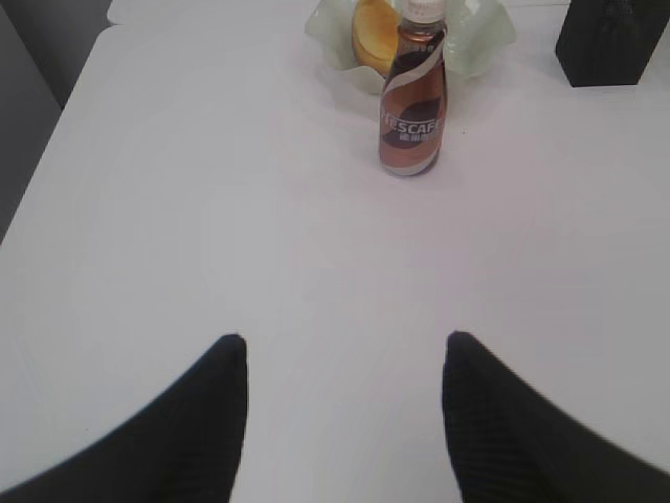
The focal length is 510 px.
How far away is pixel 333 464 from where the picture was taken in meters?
0.332

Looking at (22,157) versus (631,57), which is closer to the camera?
(631,57)

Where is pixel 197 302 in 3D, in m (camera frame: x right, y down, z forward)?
(-0.110, 0.054, 0.409)

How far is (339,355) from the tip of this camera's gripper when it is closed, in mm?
263

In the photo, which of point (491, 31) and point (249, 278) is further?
point (491, 31)

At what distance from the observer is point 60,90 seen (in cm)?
156.6

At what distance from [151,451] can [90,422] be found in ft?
1.083

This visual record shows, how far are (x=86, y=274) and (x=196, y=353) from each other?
12.7 centimetres

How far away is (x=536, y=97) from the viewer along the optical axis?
55.1 centimetres

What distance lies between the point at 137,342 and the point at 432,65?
1.012 feet

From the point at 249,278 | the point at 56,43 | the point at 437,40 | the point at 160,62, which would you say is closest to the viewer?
the point at 437,40

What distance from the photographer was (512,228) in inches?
17.44

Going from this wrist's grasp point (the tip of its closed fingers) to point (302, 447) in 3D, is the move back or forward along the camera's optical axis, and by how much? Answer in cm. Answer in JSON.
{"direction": "forward", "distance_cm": 21.8}

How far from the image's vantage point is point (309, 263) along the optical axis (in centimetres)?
42.8

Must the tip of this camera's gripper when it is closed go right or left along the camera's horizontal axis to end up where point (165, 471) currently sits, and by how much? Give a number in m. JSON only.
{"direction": "left", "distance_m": 0.025}

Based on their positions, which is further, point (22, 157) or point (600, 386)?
point (22, 157)

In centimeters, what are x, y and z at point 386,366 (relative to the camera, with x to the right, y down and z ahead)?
(3.7, 9.5, 37.0)

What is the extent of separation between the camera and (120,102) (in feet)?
1.869

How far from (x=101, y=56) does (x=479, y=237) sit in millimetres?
498

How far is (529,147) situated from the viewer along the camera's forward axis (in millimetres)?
504

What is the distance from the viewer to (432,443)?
0.338 metres

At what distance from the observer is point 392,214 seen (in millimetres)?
457

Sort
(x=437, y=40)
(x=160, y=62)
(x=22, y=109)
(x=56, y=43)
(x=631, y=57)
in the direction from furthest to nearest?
(x=56, y=43)
(x=22, y=109)
(x=160, y=62)
(x=631, y=57)
(x=437, y=40)

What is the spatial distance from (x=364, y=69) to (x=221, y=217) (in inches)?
7.74

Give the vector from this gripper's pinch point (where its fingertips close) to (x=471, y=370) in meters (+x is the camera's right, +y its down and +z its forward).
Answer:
(0.023, -0.006, -0.023)

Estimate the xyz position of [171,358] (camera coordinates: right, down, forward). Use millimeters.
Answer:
(-121, 92, 381)

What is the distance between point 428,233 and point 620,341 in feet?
0.534
